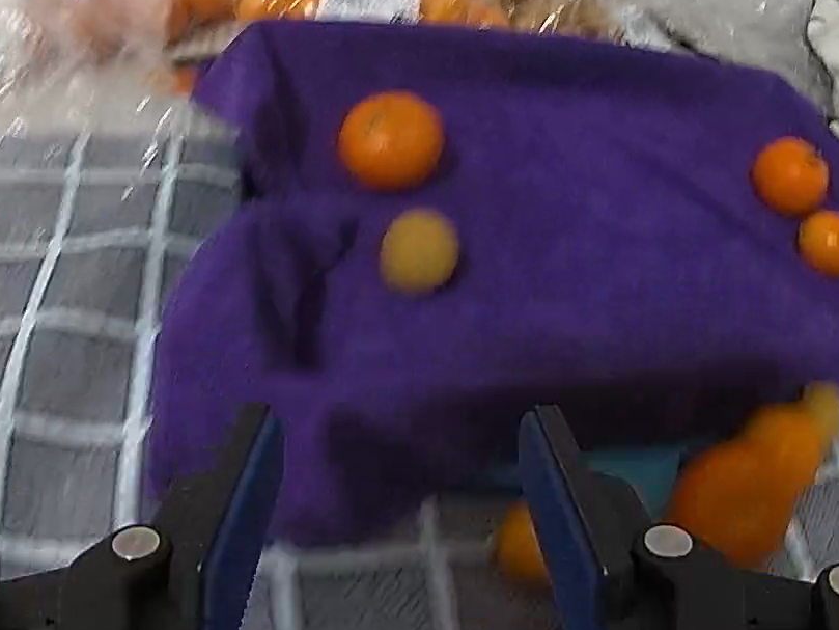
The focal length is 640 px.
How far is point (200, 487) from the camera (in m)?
0.088
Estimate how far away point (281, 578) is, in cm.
15.3
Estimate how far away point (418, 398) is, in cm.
16.1
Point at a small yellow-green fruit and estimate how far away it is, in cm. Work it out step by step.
Location: (419, 247)
Endpoints: (412, 294), (426, 210)
Size in pixels = sqrt((426 - 412)^2 + (294 - 210)^2) = 85 px
Real size ≈ 2.9 cm
Distance from the camera = focal length * real size / size in pixels = 640 * 2.9 / 85 = 21.8 cm
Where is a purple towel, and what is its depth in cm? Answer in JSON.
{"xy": [567, 266], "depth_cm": 24.7}
